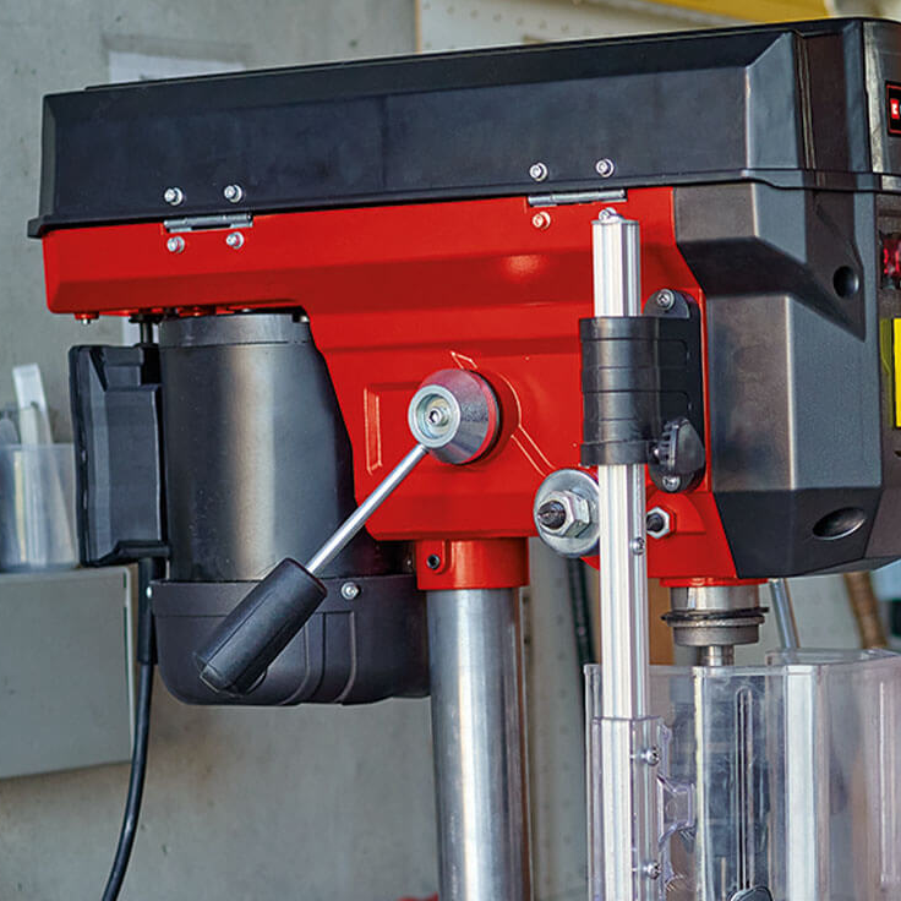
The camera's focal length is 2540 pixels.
Tell me which of the plastic storage bin located at column 34, row 506 and the black speed adjustment lever sits nearer to the lens.

The black speed adjustment lever is nearer.

Is the spot at pixel column 152, row 386 or is the spot at pixel column 622, row 314 the farther one from the camera?

The spot at pixel column 152, row 386 lies farther out.

Distance from camera to the black plastic housing located at column 500, row 125: does it exceed 2 metres?

no

How far away does the spot at pixel column 732, row 233 sit from the point where this was shot (metres)? Round it.

About 1.18 metres.

Give the depth of the spot at pixel column 771, row 288 relative to the camera. In metres, please. Round it.

The depth is 1.19 metres.

